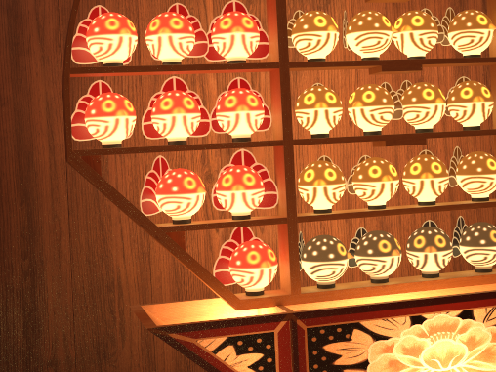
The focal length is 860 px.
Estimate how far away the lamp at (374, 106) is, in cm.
258.2
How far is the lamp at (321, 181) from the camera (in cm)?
253.0
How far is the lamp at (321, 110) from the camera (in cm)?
253.1
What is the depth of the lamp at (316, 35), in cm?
253.1
